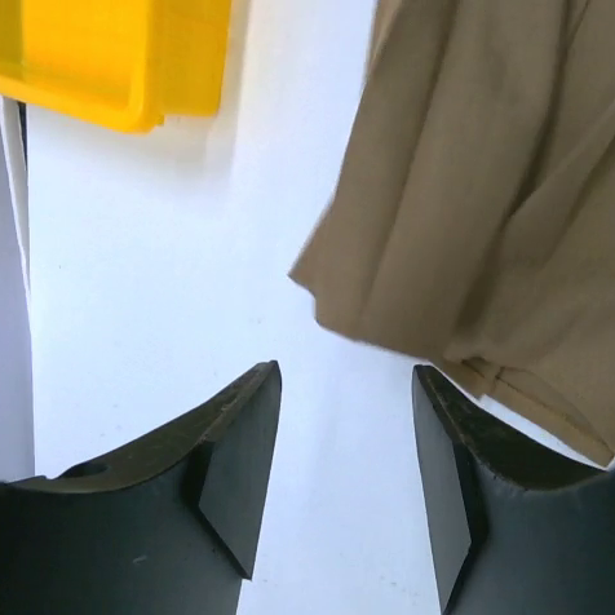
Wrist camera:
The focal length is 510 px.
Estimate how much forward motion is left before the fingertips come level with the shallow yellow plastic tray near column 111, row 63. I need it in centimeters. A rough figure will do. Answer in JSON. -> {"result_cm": 26}
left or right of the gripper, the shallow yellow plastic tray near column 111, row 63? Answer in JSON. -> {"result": "left"}
